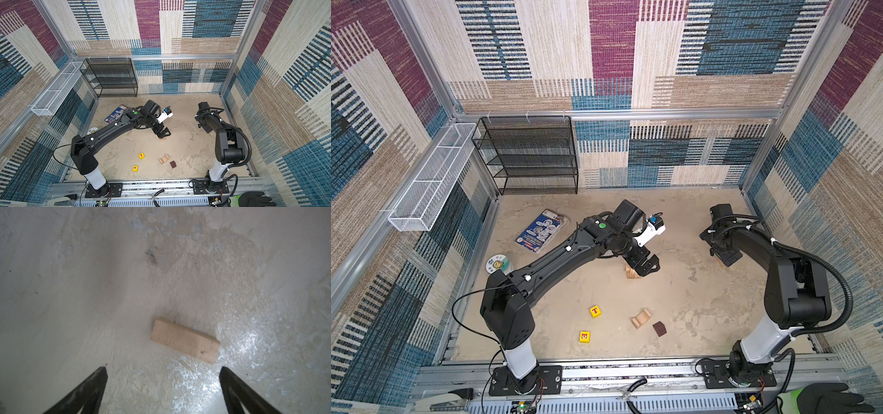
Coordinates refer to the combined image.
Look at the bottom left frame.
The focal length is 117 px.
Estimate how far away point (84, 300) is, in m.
0.163
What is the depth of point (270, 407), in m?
0.060
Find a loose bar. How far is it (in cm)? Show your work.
Location: (185, 340)
Edge pixels: (153, 328), (217, 353)
Size in pixels = √((217 − 153)² + (353 − 328)²) = 69 px
Actual size ≈ 7.5 cm
Depth = focal length × actual size / size in pixels = 117 × 7.5 / 69 = 12.7 cm
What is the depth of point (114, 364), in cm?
16.1
